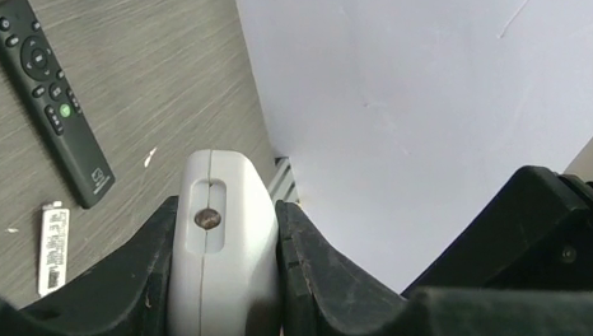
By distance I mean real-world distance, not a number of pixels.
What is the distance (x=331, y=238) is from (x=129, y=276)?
0.77 metres

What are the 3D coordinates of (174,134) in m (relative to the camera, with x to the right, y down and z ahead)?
(-0.119, -0.033, 0.528)

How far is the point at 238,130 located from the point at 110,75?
0.25 meters

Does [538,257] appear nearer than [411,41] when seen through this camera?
Yes

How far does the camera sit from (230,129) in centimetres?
65.4

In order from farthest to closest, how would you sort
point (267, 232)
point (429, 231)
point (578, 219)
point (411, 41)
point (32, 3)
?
point (429, 231)
point (411, 41)
point (32, 3)
point (578, 219)
point (267, 232)

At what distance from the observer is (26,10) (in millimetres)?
335

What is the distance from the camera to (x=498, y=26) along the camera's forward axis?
2.191 ft

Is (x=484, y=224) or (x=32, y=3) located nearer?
(x=484, y=224)

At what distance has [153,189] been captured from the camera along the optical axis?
0.49m

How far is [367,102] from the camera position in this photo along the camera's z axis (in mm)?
743

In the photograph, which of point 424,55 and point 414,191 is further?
point 414,191

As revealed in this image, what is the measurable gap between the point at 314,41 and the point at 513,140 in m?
0.28

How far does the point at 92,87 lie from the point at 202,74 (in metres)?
0.20

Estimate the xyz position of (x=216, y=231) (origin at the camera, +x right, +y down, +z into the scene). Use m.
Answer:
(-0.015, 0.012, 0.103)

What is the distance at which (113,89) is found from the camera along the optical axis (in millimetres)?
440

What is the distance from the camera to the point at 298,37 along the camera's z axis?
0.72 metres

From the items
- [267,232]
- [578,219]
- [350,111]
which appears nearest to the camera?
[267,232]

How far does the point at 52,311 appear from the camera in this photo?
2.82 inches

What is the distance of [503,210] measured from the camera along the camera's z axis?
0.19m

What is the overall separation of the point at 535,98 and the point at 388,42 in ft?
0.61

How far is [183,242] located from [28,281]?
291 mm

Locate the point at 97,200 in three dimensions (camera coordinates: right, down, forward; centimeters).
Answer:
(-14.6, 2.4, 39.2)
